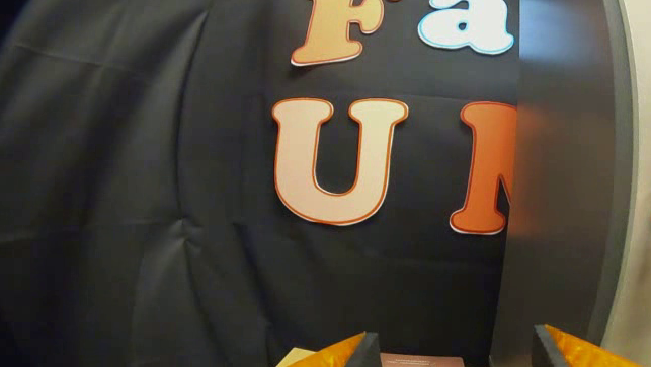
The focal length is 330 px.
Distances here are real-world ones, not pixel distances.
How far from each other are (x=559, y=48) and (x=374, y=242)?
526 mm

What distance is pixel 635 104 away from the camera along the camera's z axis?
5.63 inches

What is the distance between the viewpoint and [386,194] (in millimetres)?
652

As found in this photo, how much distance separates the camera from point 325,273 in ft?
2.296

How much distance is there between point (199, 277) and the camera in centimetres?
79.3

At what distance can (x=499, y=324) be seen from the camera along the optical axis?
44.5 cm

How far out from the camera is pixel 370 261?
65.7 centimetres

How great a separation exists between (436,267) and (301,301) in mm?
342

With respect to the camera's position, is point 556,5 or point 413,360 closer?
point 556,5

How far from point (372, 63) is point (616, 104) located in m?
0.596

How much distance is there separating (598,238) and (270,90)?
755mm

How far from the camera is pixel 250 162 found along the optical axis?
2.577 ft

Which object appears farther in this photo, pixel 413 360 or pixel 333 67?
pixel 333 67

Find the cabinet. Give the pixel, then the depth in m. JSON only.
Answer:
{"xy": [563, 174], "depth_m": 0.255}

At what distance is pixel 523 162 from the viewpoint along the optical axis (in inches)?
16.25

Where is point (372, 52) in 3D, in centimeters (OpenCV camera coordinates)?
(8.6, -34.2, 69.1)

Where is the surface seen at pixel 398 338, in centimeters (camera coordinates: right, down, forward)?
(13.7, 39.5, 64.3)

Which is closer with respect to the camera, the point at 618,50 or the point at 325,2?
the point at 618,50
